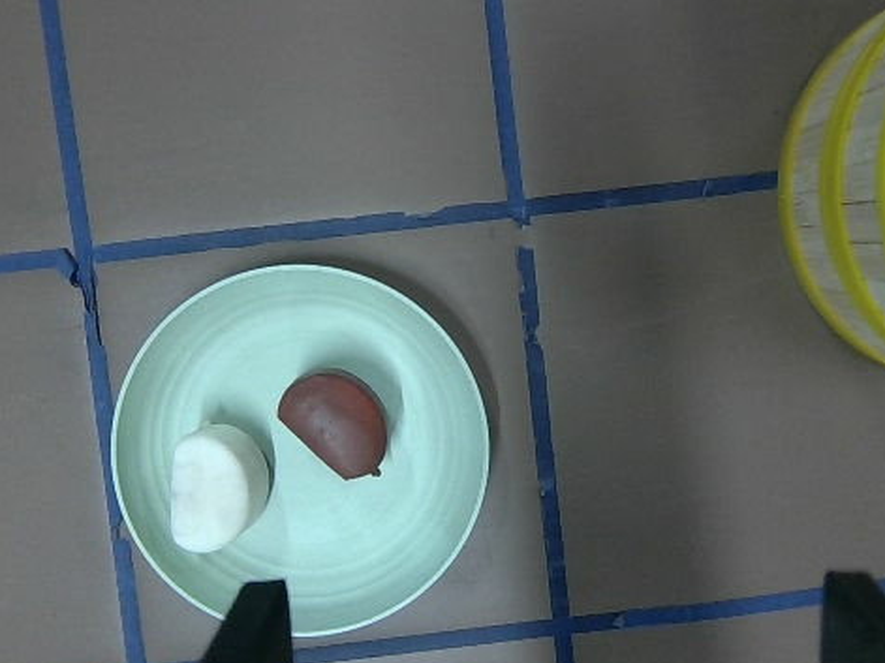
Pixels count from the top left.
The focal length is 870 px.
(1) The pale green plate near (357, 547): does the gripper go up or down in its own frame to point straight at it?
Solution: Down
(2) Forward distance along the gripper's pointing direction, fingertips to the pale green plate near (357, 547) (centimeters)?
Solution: Approximately 31.4 cm
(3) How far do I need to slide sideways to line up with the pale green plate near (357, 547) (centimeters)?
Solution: 8.4 cm to the left
